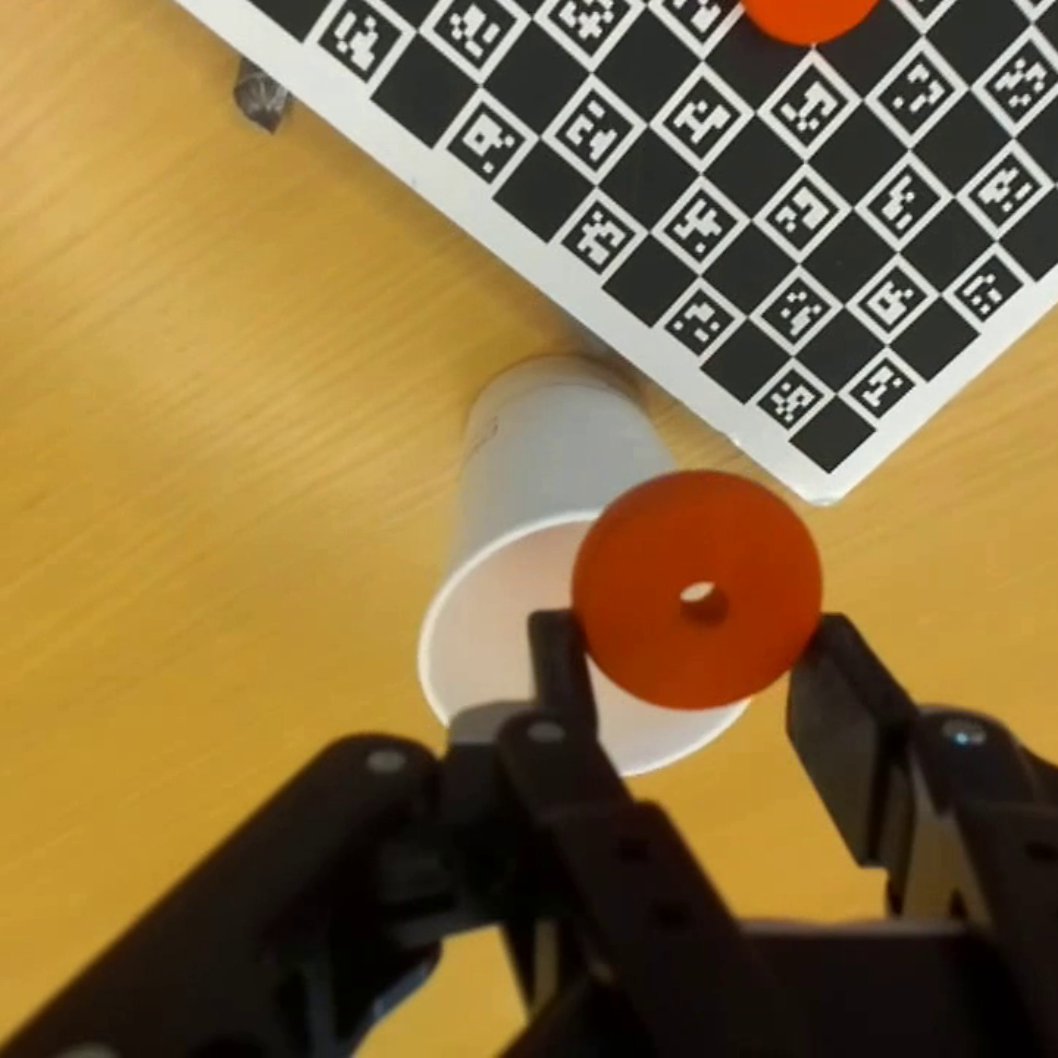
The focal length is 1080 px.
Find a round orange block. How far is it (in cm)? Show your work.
Pixel: (698, 589)
Opposite edges: (585, 632), (812, 545)
Apparent size = √((812 − 585)² + (632 − 545)²) = 243 px
True size ≈ 3.5 cm
Distance = focal length × true size / apparent size = 1080 × 3.5 / 243 = 15.6 cm
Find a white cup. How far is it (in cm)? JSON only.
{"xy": [567, 450], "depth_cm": 27.4}
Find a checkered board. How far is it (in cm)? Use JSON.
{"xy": [808, 215], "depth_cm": 29.6}
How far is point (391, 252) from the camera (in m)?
0.315
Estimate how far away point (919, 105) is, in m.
0.283
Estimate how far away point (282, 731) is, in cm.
43.0
